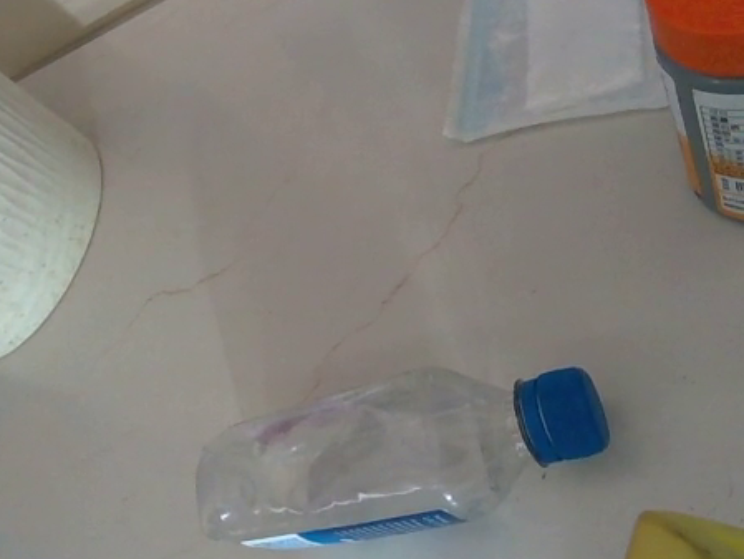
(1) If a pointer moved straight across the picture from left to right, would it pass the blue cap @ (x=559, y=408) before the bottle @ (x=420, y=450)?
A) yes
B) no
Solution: B)
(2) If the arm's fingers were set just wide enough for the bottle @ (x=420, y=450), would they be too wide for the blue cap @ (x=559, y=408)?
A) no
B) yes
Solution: B)
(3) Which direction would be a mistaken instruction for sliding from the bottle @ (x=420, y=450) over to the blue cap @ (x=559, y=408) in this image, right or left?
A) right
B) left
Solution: B)
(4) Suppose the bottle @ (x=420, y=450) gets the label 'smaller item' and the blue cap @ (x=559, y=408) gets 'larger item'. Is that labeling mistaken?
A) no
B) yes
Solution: B)
